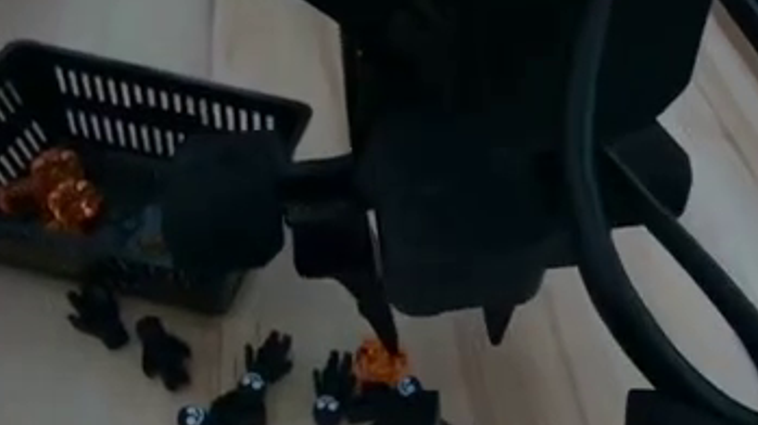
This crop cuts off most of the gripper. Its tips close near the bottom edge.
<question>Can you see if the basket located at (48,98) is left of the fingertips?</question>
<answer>yes</answer>
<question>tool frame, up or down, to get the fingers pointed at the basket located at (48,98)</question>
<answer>up</answer>
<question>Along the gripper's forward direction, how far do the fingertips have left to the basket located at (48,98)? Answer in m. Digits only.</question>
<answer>0.268</answer>
